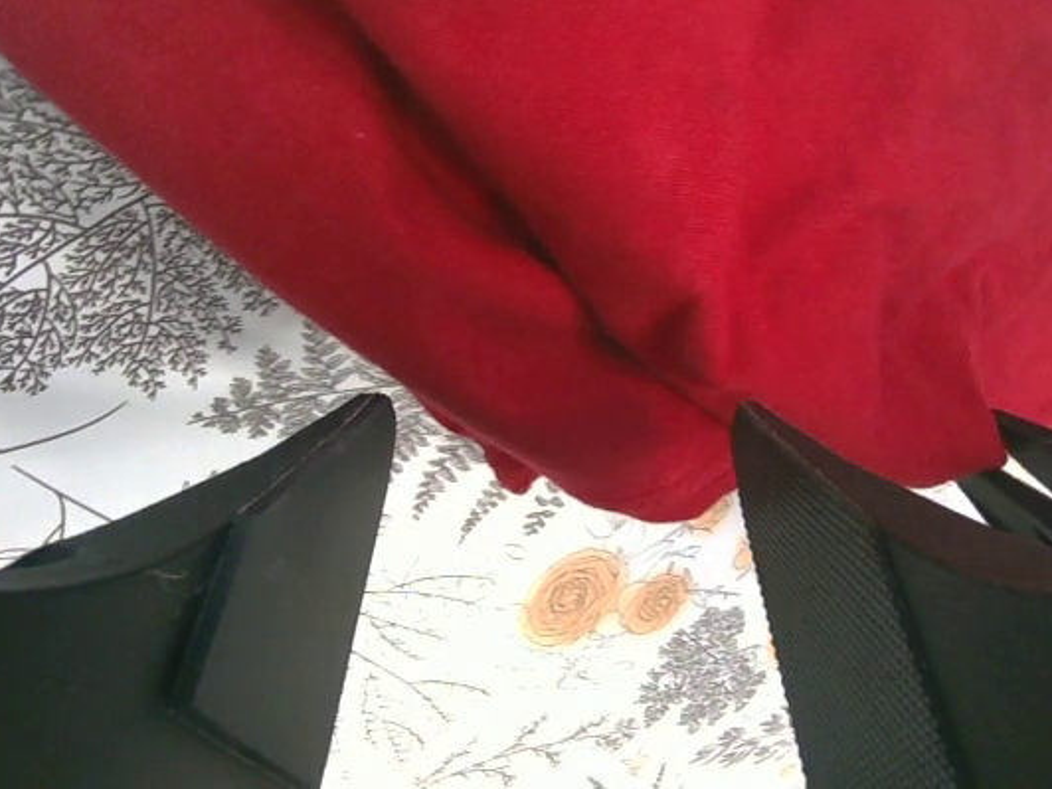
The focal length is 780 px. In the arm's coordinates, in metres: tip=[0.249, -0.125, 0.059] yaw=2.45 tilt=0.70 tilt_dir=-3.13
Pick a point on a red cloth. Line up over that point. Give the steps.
Red cloth: at (627, 137)
Spot straight below the gripper: (546, 408)
Error right in the image ≈ 0.011 m
Error up in the image ≈ 0.053 m
Image right, in the arm's axes = (cos(yaw), sin(yaw)) = (cos(2.45), sin(2.45)) = (-0.770, 0.638)
Image up, in the arm's axes = (-sin(yaw), cos(yaw)) = (-0.638, -0.770)
Move = error right · image right + error up · image up = 0.011 · (-0.770, 0.638) + 0.053 · (-0.638, -0.770) = (-0.042, -0.034) m
New position = tip + move = (0.249, -0.125) + (-0.042, -0.034) = (0.207, -0.159) m
Distance to move = √((-0.042)² + (-0.034)²) = 0.054 m
Lined up before moving (within 0.02 m)? 0.054 ≥ 0.02, so no
